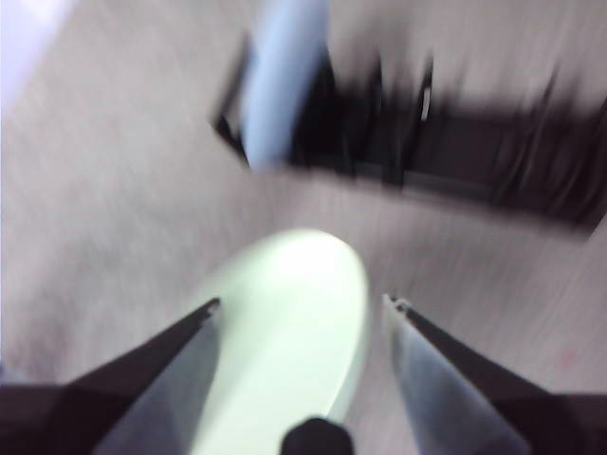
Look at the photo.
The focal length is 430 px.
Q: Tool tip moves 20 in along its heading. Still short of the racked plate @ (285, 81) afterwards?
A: No.
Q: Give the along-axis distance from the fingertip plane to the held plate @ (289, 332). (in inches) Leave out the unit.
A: 5
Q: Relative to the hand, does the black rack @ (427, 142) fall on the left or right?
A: right
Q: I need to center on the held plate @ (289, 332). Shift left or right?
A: left
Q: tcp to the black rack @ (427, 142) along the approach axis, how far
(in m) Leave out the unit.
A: 0.36
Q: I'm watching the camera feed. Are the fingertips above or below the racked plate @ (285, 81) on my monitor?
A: Below.
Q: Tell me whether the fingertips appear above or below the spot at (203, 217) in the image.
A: Below.
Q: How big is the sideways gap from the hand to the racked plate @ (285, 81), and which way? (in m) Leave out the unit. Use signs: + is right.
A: -0.02
